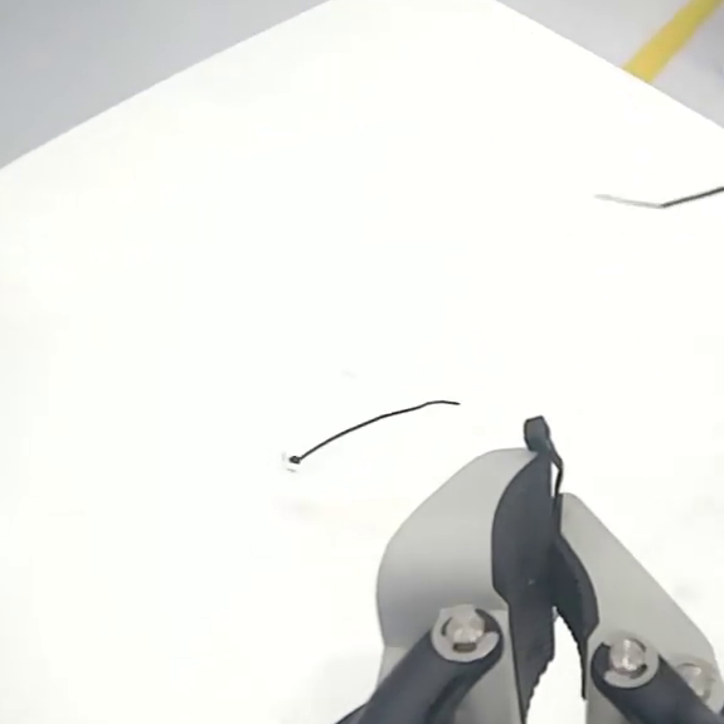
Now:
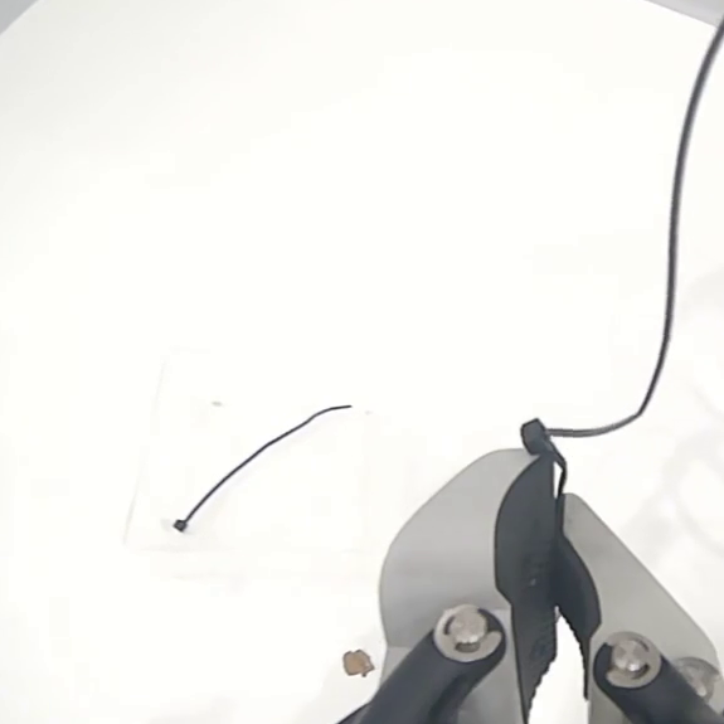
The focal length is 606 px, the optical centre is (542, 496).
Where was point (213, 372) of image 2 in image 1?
[353, 357]
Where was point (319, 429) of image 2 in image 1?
[428, 416]
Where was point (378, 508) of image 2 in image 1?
hidden
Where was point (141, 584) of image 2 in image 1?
[251, 513]
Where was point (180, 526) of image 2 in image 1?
[294, 462]
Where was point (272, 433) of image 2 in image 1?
[391, 419]
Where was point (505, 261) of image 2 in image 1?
[613, 331]
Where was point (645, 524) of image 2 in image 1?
[695, 578]
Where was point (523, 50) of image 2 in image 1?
[657, 172]
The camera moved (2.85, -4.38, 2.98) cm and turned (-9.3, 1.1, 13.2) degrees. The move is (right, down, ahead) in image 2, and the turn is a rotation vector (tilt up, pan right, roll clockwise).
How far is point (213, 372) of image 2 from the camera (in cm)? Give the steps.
In image 1: (353, 357)
Lens distortion: too large to triangulate
Depth ~ 30.0 cm
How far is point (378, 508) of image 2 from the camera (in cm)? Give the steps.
In image 1: hidden, so can't triangulate
Depth ~ 29.3 cm
